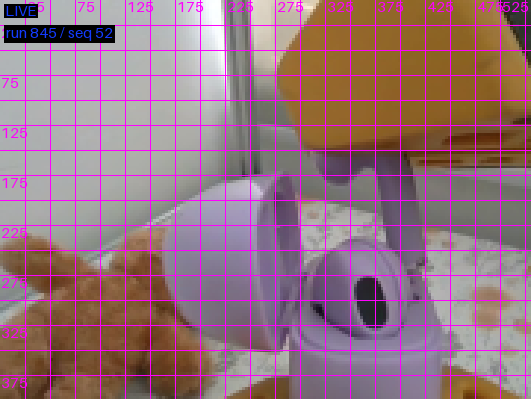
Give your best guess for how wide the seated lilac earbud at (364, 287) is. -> Roughly 1.3 centimetres.
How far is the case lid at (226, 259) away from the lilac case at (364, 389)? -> Roughly 2.3 centimetres.
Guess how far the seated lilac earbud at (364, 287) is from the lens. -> Roughly 7.1 centimetres.
